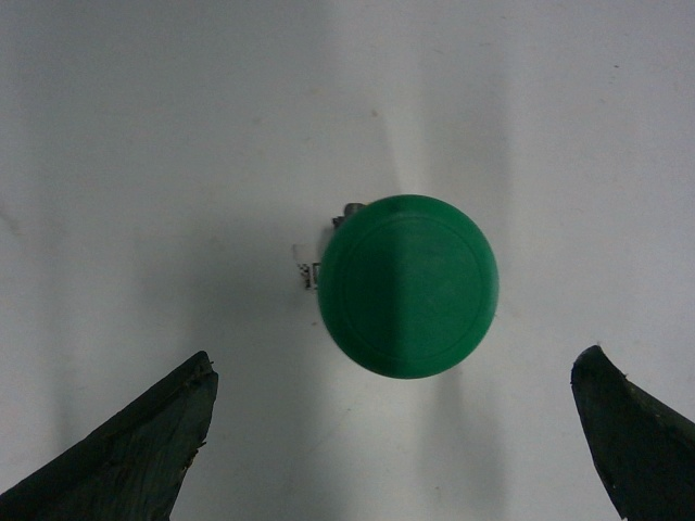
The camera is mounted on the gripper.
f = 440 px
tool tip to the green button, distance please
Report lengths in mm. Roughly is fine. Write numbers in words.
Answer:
twenty-three millimetres
